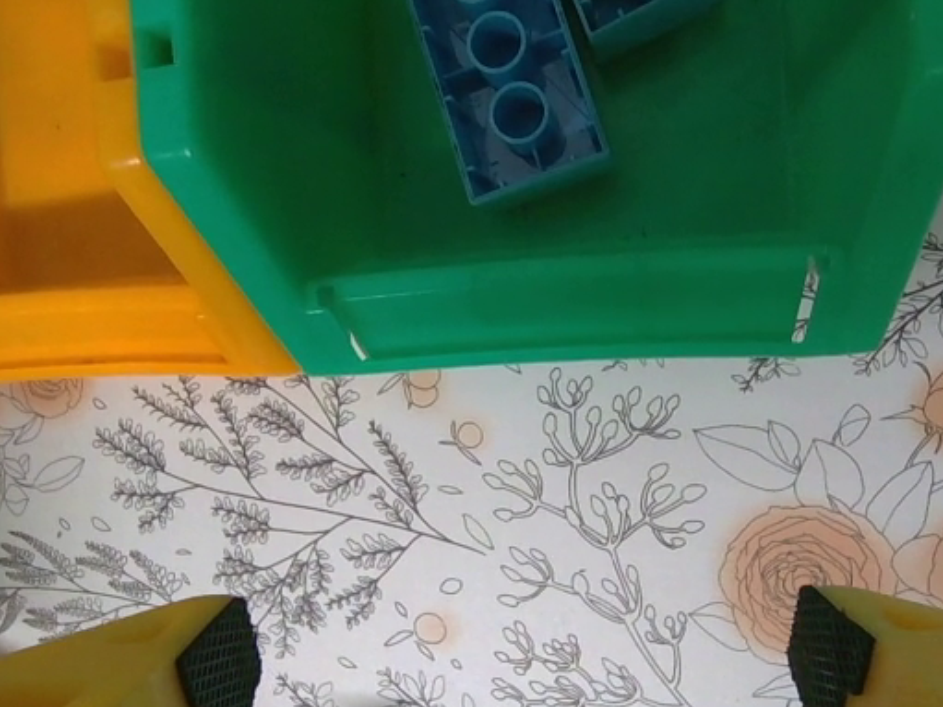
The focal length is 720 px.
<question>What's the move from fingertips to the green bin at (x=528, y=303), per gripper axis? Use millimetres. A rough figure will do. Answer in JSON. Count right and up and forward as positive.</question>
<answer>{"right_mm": 2, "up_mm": 22, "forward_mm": 58}</answer>
